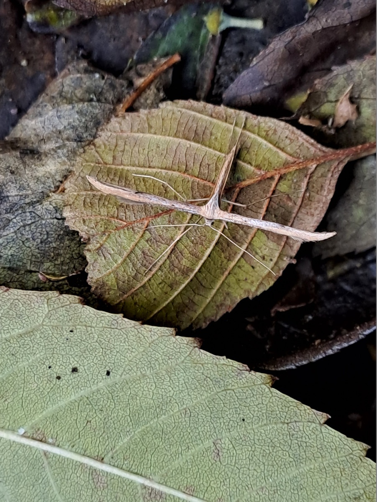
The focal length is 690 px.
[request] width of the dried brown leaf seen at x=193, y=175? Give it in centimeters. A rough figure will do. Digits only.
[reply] 2
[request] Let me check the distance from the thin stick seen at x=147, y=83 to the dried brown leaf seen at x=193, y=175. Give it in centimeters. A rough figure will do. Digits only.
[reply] 1
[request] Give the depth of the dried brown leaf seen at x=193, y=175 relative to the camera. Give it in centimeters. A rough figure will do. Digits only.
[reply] 6
